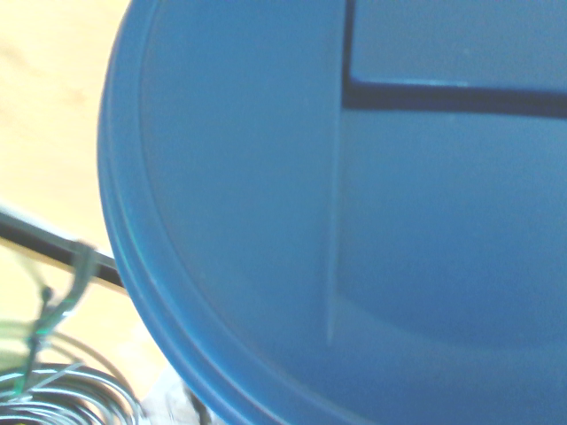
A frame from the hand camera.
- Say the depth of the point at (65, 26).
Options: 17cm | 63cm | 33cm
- 33cm
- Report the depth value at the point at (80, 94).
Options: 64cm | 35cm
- 35cm
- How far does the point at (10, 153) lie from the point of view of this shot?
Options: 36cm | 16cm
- 36cm
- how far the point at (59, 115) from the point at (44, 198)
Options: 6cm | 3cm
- 6cm
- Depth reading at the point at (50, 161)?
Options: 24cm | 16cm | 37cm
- 37cm
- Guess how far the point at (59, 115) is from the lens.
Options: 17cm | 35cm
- 35cm
